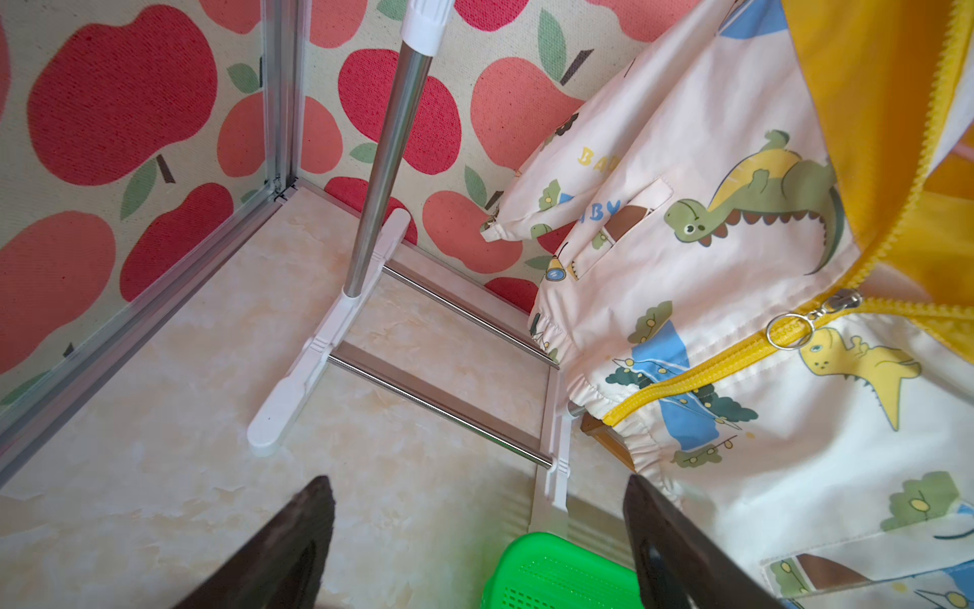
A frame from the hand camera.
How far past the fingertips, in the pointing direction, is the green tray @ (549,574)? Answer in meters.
0.150

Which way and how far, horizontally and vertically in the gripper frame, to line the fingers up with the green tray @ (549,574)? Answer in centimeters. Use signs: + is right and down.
7.9, 34.7

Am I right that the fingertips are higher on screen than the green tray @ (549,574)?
yes

